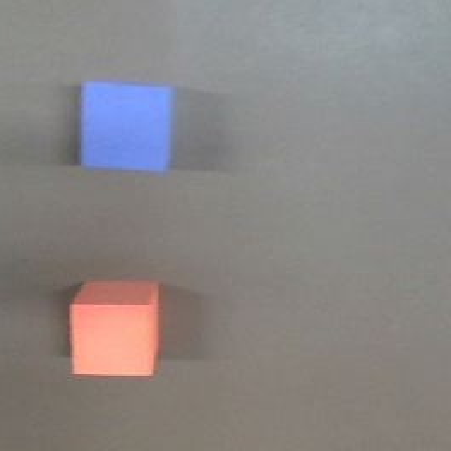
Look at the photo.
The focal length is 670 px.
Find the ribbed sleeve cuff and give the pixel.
Not in this picture
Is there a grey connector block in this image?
No
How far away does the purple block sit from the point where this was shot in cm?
47.3 cm
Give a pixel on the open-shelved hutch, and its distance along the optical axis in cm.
Not in the image
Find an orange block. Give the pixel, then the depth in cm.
<114, 330>, 52.0 cm
